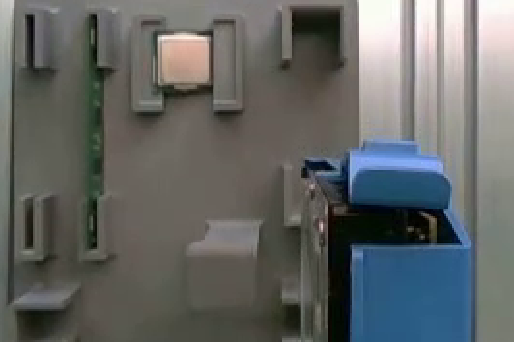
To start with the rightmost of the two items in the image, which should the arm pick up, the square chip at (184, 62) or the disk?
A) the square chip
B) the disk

B)

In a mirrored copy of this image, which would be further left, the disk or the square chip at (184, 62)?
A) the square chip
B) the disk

B)

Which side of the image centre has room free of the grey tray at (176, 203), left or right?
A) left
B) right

B)

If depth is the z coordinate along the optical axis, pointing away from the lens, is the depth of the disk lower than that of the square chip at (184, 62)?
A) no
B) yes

B)

